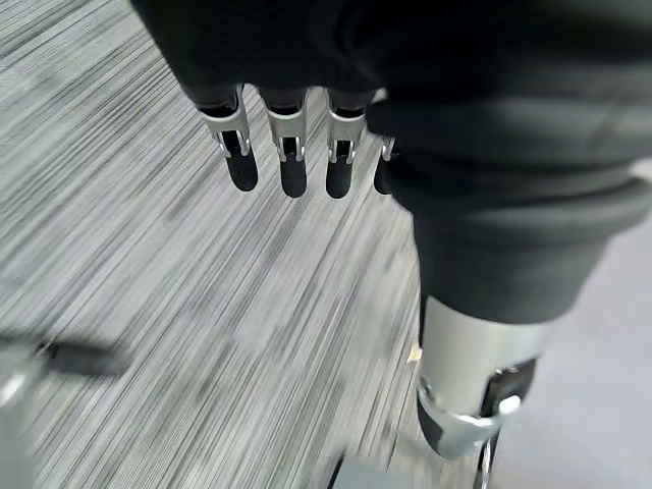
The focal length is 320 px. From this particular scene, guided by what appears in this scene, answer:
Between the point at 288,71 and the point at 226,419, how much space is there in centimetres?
64.3

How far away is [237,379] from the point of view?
0.612 meters

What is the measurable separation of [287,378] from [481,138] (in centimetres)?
67.9

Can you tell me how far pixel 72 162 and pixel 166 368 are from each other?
0.381 metres

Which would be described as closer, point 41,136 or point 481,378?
point 481,378

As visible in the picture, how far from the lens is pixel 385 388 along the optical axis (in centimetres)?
79.8

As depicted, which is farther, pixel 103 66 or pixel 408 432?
pixel 408 432

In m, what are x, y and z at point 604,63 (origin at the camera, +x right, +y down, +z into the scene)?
(0.037, -0.027, 0.041)

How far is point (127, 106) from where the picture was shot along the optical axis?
59.0 cm

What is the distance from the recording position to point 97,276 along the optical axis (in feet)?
1.714

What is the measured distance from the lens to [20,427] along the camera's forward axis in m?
0.444

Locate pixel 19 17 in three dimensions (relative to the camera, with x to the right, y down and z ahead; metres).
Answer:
(-0.521, -0.418, 0.518)

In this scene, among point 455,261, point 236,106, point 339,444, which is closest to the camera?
point 455,261

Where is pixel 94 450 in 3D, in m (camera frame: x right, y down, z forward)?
(-0.357, 0.286, 0.483)

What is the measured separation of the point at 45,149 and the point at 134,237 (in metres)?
0.189

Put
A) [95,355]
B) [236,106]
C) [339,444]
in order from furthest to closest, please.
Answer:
[339,444], [95,355], [236,106]

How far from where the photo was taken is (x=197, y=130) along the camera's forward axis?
0.653m

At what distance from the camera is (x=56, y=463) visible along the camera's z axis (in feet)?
1.498

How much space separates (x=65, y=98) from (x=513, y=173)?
0.734m

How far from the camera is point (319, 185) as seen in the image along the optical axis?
79.4cm

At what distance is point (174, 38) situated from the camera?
2.67 inches

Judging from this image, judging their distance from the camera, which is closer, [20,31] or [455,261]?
[455,261]

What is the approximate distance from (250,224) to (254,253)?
6.3 cm
